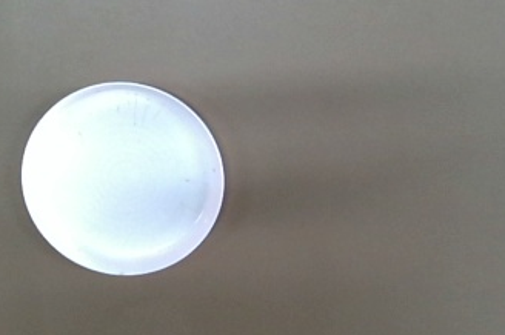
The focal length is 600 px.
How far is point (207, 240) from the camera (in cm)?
57.9
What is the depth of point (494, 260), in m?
0.589
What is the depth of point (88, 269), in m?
0.584
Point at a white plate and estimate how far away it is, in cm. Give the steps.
Location: (120, 166)
Edges: (22, 179), (224, 179)
Apparent size = 224 - 22 = 202 px
True size ≈ 18.6 cm
Depth = focal length · true size / apparent size = 600 · 18.6 / 202 = 55.2 cm
